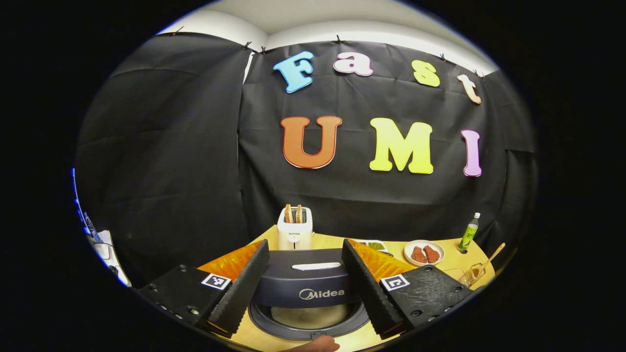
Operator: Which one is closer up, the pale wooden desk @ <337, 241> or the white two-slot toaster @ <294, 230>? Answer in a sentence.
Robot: I'd say the white two-slot toaster.
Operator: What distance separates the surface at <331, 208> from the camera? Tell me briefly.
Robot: Depth: 758 mm.
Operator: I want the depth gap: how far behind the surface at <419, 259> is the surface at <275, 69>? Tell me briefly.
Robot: 308 mm.
